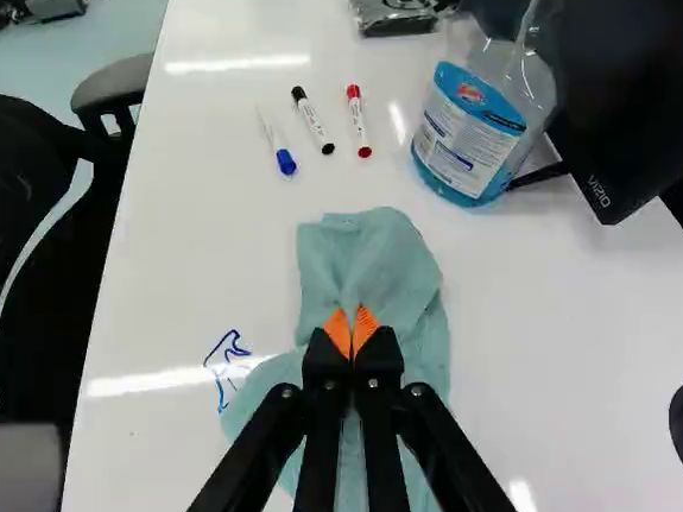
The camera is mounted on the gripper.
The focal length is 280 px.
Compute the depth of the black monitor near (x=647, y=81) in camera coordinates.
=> 0.197 m.
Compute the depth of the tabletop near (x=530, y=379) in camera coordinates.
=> 0.221 m.
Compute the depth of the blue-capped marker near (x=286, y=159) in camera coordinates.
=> 0.323 m.
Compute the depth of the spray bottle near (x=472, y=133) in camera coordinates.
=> 0.241 m.
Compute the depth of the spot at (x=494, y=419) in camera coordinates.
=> 0.208 m.
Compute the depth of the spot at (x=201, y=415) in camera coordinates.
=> 0.215 m.
